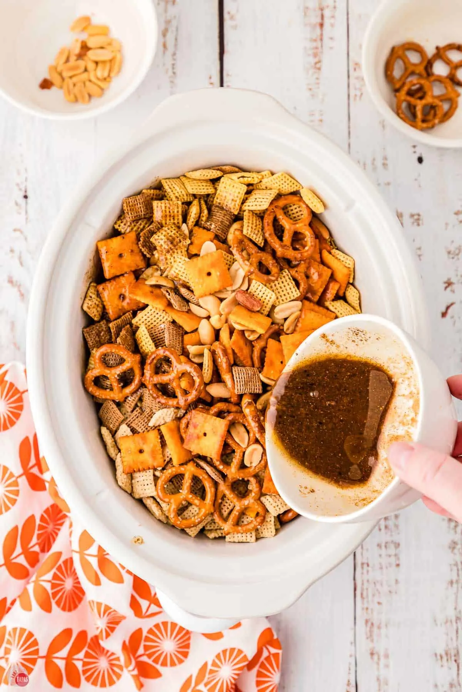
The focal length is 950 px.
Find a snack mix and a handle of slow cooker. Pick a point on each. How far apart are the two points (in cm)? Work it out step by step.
Snack mix: pixel (207, 340), depth: about 57.9 cm
Handle of slow cooker: pixel (214, 108), depth: about 56.0 cm
Gap in the image plane: about 13.6 cm
Depth gap = 57.9 - 56.0 = 1.9 cm
Distance = sqrt(gap in the image plane^2 + depth gap^2) = sqrt(13.6^2 + 1.9^2) = 13.7 cm
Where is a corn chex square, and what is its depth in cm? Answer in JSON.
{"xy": [279, 183], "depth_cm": 58.4}
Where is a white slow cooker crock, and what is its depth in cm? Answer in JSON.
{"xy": [64, 355], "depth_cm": 55.5}
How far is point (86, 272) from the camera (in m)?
0.569
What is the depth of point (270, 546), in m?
0.566
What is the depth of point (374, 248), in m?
0.562
